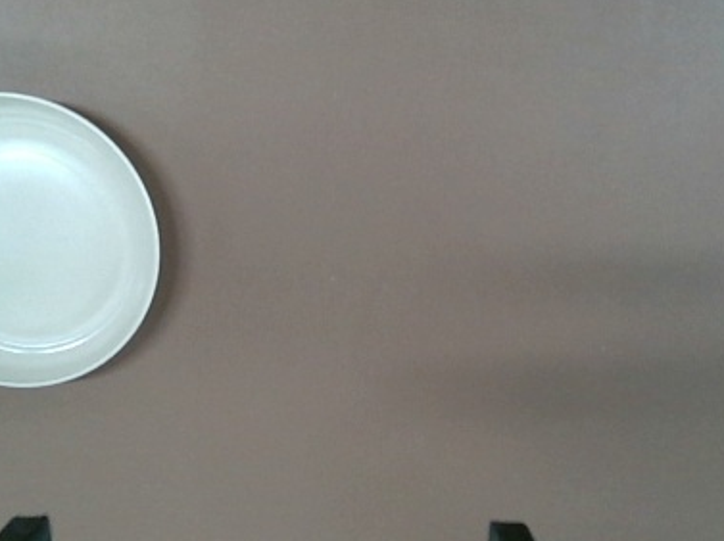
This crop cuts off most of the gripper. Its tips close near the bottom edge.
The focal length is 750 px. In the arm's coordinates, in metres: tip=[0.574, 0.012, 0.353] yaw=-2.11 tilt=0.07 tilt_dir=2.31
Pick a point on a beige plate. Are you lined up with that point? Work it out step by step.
Beige plate: at (10, 238)
Going straight down, the gripper lands at: (314, 261)
Gap right in the picture ≈ -0.209 m
Gap up in the picture ≈ 0.018 m
Picture right, in the arm's axes = (cos(yaw), sin(yaw)) = (cos(-2.11), sin(-2.11)) = (-0.513, -0.858)
Picture up, in the arm's axes = (-sin(yaw), cos(yaw)) = (0.858, -0.513)
Move = gap right × picture right + gap up × picture up = -0.209 × (-0.513, -0.858) + 0.018 × (0.858, -0.513) = (0.123, 0.170) m
Target = tip + move = (0.574, 0.012) + (0.123, 0.170) = (0.697, 0.182) m
Distance to move = √(0.123² + 0.170²) = 0.210 m
Lined up (within 0.02 m)? 0.210 ≥ 0.02, so no
